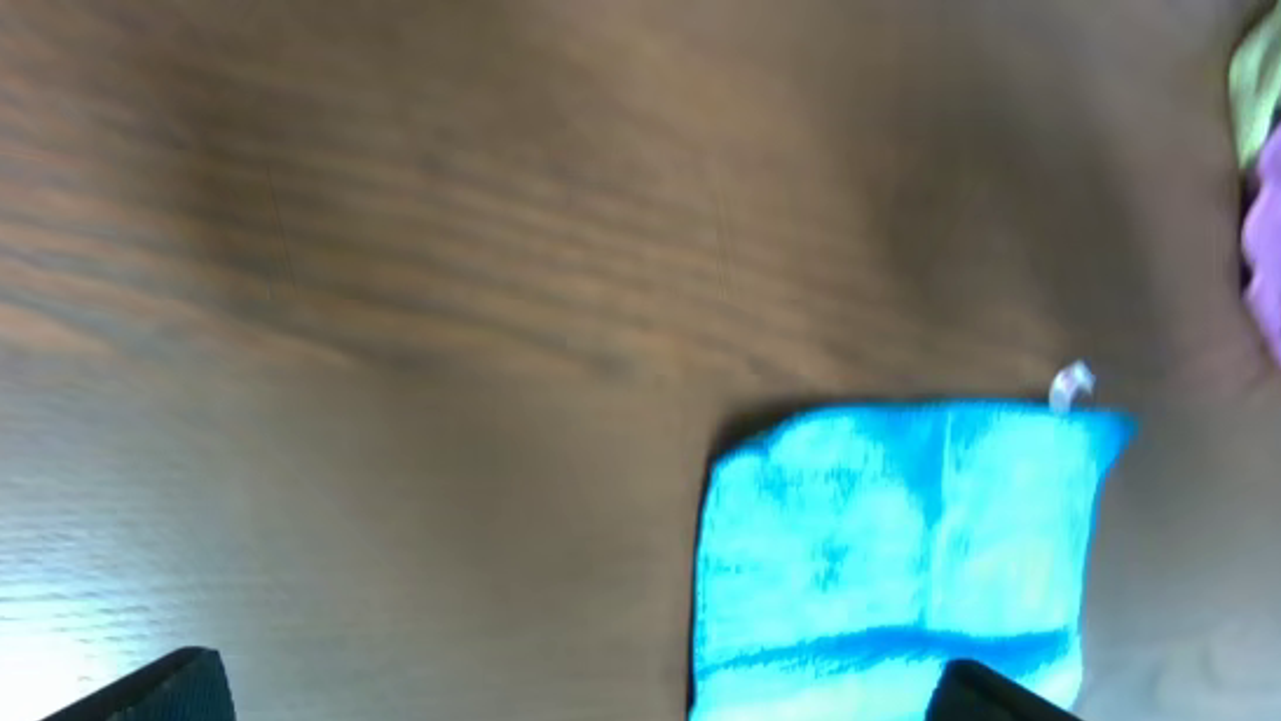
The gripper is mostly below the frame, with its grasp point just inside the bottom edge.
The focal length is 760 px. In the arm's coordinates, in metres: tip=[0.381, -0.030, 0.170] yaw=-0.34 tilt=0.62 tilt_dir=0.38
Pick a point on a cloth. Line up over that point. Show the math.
Cloth: pixel (898, 516)
Spot straight below the gripper: (312, 489)
Gap right in the picture ≈ 0.282 m
Gap up in the picture ≈ -0.031 m
Picture right, in the arm's axes = (cos(yaw), sin(yaw)) = (cos(-0.34), sin(-0.34)) = (0.943, -0.333)
Picture up, in the arm's axes = (-sin(yaw), cos(yaw)) = (0.333, 0.943)
Move = gap right · picture right + gap up · picture up = 0.282 · (0.943, -0.333) + (-0.031) · (0.333, 0.943) = (0.256, -0.123) m
Goal = tip + move = (0.381, -0.030) + (0.256, -0.123) = (0.637, -0.153) m
Distance to move = √(0.256² + (-0.123)²) = 0.284 m
Lined up to begin with (within 0.02 m)? 0.284 ≥ 0.02, so no
